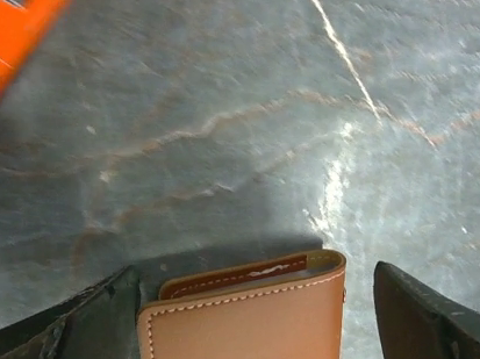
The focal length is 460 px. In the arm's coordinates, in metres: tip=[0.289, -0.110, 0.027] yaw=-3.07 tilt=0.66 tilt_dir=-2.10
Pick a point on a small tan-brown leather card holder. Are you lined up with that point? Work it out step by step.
Small tan-brown leather card holder: at (242, 340)
Where the gripper would land if lowered straight down: (241, 264)
Offset right in the image ~ -0.005 m
Offset up in the image ~ -0.023 m
Image right, in the arm's axes = (cos(yaw), sin(yaw)) = (cos(-3.07), sin(-3.07)) = (-0.997, -0.072)
Image up, in the arm's axes = (-sin(yaw), cos(yaw)) = (0.072, -0.997)
Move = offset right * image right + offset up * image up = -0.005 * (-0.997, -0.072) + (-0.023) * (0.072, -0.997) = (0.003, 0.023) m
New position = tip + move = (0.289, -0.110) + (0.003, 0.023) = (0.292, -0.087) m
Distance to move = sqrt(0.003**2 + 0.023**2) = 0.023 m
Lined up (within 0.02 m)? 0.023 >= 0.02, so no
